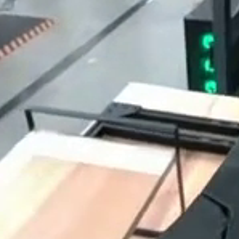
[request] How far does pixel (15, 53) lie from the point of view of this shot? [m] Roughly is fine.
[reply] 3.4 m
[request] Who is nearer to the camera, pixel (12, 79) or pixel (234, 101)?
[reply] pixel (234, 101)
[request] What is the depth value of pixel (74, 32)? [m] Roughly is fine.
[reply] 3.6 m
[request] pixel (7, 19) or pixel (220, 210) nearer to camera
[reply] pixel (220, 210)
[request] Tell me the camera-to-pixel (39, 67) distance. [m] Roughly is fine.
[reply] 3.2 m
